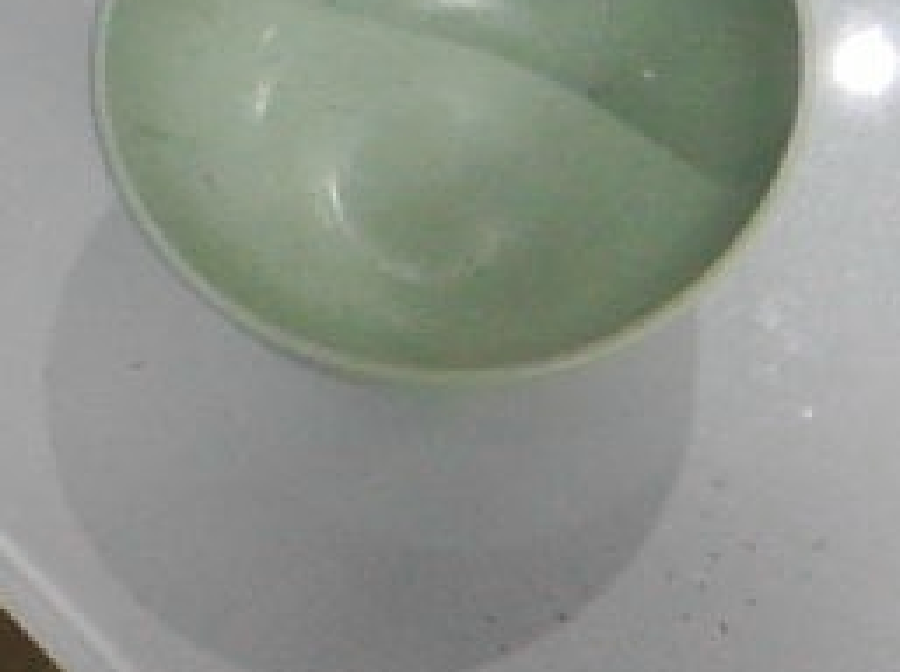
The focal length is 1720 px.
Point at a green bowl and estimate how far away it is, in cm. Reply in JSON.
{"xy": [450, 40], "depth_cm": 36.7}
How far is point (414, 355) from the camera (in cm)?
33.1
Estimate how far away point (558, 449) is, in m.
0.359
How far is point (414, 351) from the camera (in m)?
0.336
